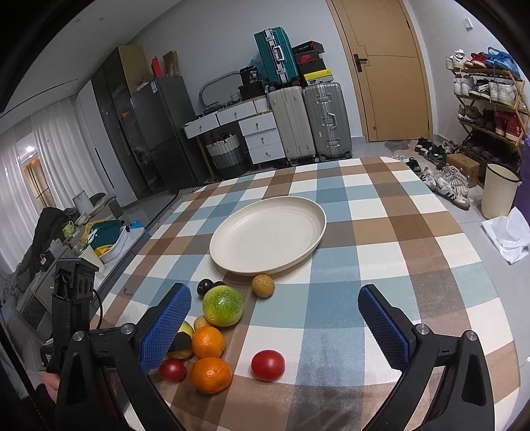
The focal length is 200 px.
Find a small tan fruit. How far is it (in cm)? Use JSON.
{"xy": [262, 283], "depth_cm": 23.9}
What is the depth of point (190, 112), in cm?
202.8
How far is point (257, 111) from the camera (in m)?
1.657
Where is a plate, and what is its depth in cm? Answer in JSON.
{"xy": [271, 234], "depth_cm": 35.0}
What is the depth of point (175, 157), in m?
2.030
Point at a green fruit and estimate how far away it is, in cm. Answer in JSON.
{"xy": [223, 301], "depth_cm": 20.6}
